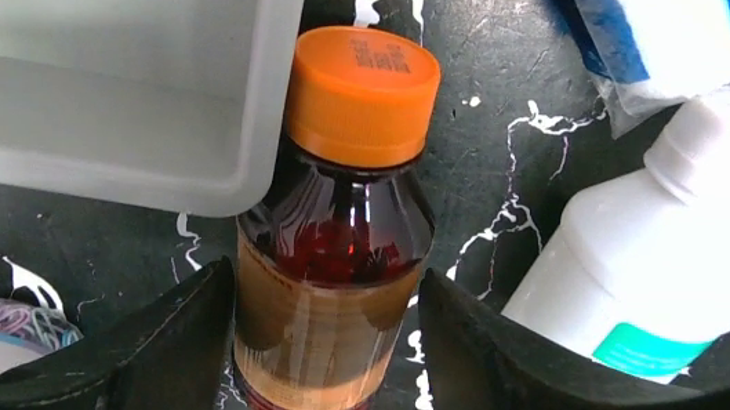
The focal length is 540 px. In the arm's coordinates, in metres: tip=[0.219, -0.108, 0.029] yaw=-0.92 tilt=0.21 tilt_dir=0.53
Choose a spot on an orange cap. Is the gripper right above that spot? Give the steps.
Orange cap: pixel (362, 91)
Going straight down, the gripper lands at: (323, 275)
Error right in the image ≈ 0.007 m
Error up in the image ≈ 0.065 m
Image right, in the arm's axes = (cos(yaw), sin(yaw)) = (cos(-0.92), sin(-0.92)) = (0.606, -0.796)
Image up, in the arm's axes = (-sin(yaw), cos(yaw)) = (0.796, 0.606)
Move = error right × image right + error up × image up = 0.007 × (0.606, -0.796) + 0.065 × (0.796, 0.606) = (0.056, 0.034) m
New position = tip + move = (0.219, -0.108) + (0.056, 0.034) = (0.275, -0.074) m
Distance to move = √(0.056² + 0.034²) = 0.066 m
Lined up (within 0.02 m)? 0.066 ≥ 0.02, so no
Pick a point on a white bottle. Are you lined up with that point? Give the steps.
White bottle: pixel (645, 275)
Going straight down, the gripper lands at: (323, 275)
Error right in the image ≈ 0.070 m
Error up in the image ≈ 0.023 m
Image right, in the arm's axes = (cos(yaw), sin(yaw)) = (cos(-0.92), sin(-0.92)) = (0.606, -0.796)
Image up, in the arm's axes = (-sin(yaw), cos(yaw)) = (0.796, 0.606)
Move = error right × image right + error up × image up = 0.070 × (0.606, -0.796) + 0.023 × (0.796, 0.606) = (0.061, -0.042) m
New position = tip + move = (0.219, -0.108) + (0.061, -0.042) = (0.280, -0.150) m
Distance to move = √(0.061² + (-0.042)²) = 0.074 m
Lined up (within 0.02 m)? 0.074 ≥ 0.02, so no
